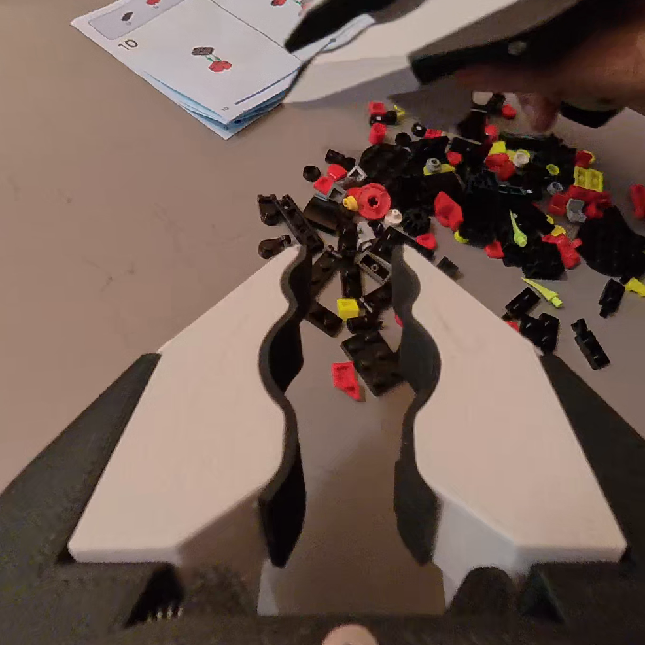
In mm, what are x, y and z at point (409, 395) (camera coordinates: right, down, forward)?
(35, 28, 202)

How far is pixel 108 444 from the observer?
0.080 m

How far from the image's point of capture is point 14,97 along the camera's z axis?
9.34 inches

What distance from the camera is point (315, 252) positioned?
22.1cm

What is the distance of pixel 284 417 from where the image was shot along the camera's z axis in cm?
8.3

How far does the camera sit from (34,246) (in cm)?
20.7

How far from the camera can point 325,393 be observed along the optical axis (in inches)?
7.77

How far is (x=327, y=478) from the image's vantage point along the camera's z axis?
0.183 meters

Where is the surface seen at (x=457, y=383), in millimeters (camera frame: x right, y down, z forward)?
(23, 10, 87)

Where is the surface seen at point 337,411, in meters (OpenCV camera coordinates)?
(0.007, 0.032, 0.195)

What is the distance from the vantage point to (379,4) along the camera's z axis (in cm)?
21.6

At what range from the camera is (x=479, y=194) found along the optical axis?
9.35 inches
